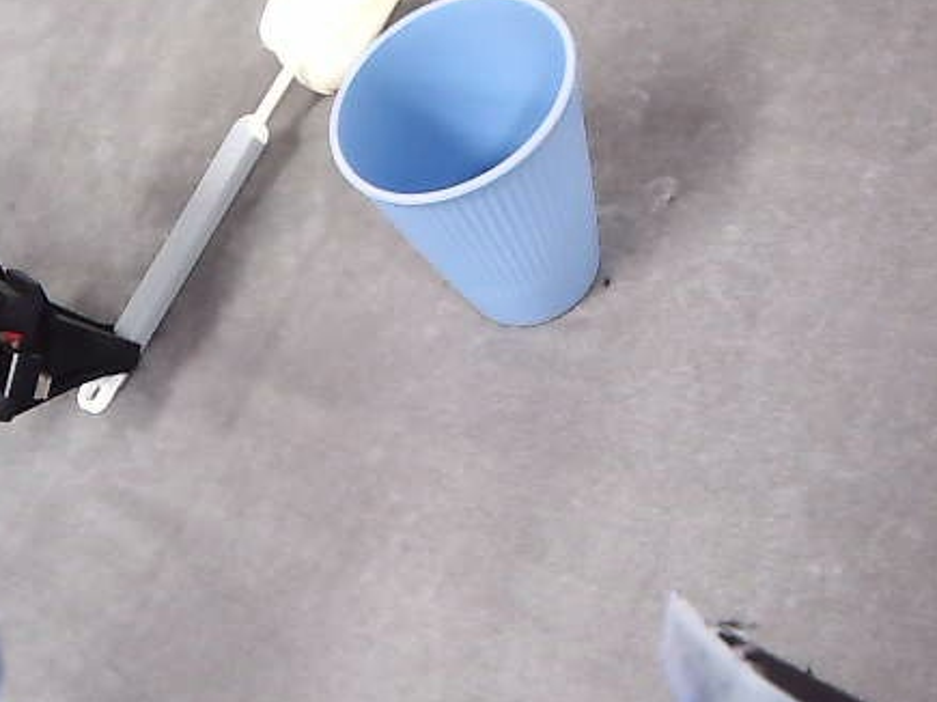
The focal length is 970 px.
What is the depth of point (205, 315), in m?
0.47
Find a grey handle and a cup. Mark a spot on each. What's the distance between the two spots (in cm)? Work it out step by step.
Grey handle: at (246, 138), depth ≈ 48.7 cm
Cup: at (457, 119), depth ≈ 37.0 cm
Gap in the image plane ≈ 9.7 cm
Depth gap = 48.7 − 37.0 = 11.7 cm
Total distance = √(gap in the image plane² + depth gap²) = √(9.7² + 11.7²) = 15.2 cm
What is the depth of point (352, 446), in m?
0.41
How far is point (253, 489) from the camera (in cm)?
42.3
